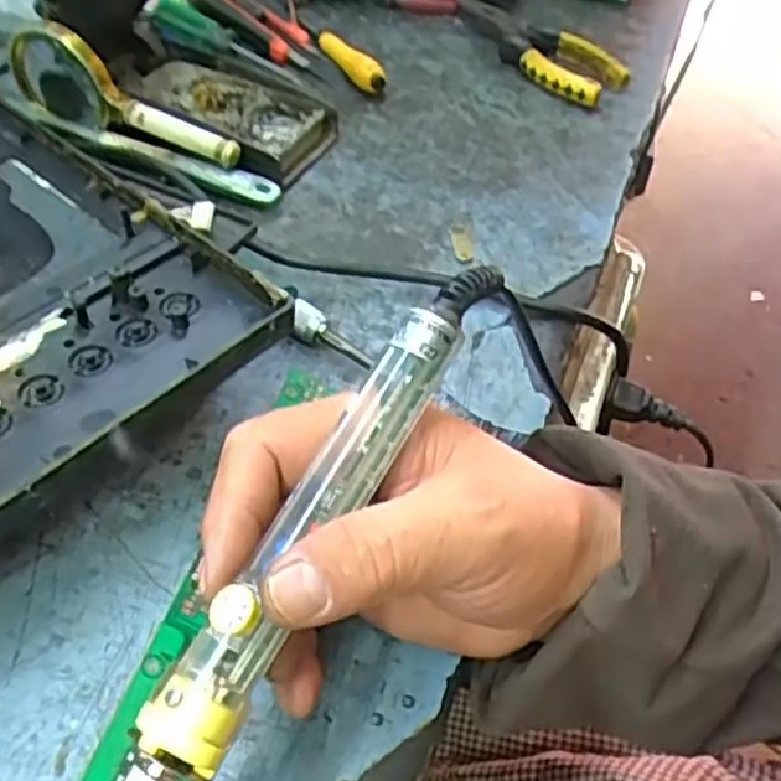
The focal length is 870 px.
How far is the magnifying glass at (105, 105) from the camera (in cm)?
48.2
